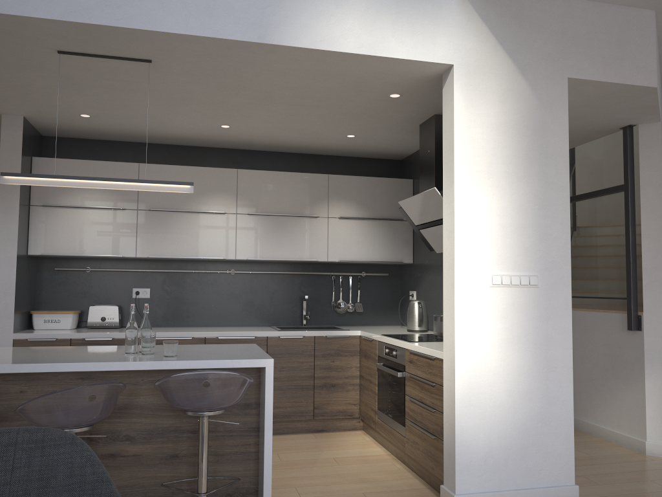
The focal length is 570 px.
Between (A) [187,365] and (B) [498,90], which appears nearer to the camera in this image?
(A) [187,365]

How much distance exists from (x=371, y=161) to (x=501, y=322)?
2.80 meters

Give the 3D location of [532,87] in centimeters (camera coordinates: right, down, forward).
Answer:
(120, -95, 340)

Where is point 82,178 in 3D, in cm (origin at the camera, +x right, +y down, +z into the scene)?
(-136, -38, 314)

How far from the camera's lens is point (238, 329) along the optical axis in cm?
489

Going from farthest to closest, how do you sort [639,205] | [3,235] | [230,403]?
[639,205]
[3,235]
[230,403]

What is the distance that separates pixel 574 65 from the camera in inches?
137

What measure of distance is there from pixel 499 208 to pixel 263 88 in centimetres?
167

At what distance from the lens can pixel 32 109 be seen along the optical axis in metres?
4.22

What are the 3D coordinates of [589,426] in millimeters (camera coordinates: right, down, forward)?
(2191, 1511, 4863)

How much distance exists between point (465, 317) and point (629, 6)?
88.8 inches

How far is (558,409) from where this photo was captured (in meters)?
3.31

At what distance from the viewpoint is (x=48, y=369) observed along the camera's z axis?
2677 millimetres

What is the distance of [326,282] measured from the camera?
549 centimetres

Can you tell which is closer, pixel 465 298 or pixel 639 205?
pixel 465 298

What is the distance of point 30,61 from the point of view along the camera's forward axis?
10.9ft

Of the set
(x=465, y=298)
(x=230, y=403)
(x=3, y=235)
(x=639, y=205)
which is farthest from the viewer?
(x=639, y=205)

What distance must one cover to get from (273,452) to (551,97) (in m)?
3.07

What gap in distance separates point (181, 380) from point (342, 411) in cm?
248

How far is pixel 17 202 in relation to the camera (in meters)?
4.34

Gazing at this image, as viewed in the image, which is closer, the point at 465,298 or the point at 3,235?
the point at 465,298

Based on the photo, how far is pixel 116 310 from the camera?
4853mm

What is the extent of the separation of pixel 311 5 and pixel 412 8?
1.91 feet
